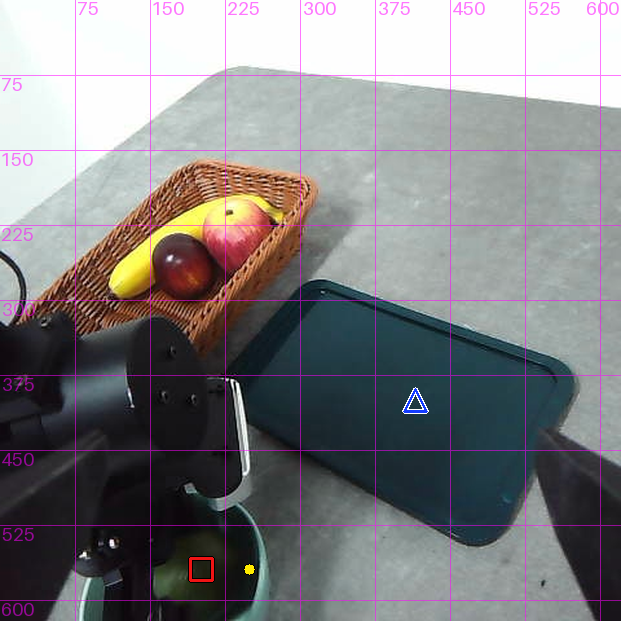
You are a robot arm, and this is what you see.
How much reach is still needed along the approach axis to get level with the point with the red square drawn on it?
0.170 m along the approach axis.
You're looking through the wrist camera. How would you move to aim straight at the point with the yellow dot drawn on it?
About 0.046 m left and 0.217 m down.
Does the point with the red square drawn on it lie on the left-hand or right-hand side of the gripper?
Pretty sure it's left.
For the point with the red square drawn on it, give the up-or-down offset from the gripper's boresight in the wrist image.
Shift 0.204 m down to line up.
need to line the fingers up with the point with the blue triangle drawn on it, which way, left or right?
right
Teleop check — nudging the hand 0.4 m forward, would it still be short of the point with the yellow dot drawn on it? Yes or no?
No
